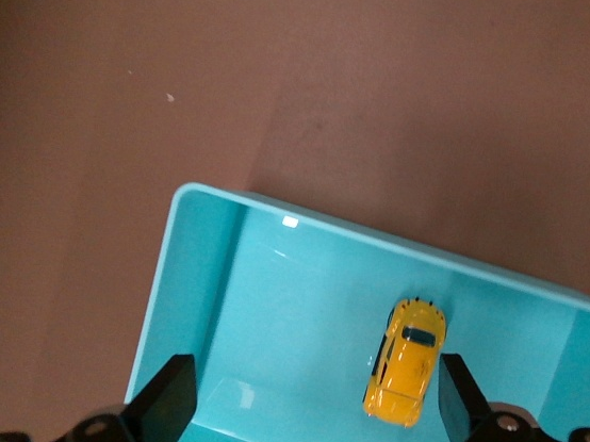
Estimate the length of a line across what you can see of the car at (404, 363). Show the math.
True size ≈ 9.1 cm
Edges: (386, 422), (425, 301)
Size in pixels = √((425 − 386)² + (422 − 301)²) = 127 px
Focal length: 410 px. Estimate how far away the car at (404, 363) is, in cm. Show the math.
Depth = focal length × true size / size in pixels = 410 × 9.1 / 127 = 29.4 cm
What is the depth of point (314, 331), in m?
0.336
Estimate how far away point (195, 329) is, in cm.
31.1
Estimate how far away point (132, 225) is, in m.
0.352
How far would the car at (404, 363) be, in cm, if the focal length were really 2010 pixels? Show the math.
Depth = focal length × true size / size in pixels = 2010 × 9.1 / 127 = 144.0 cm
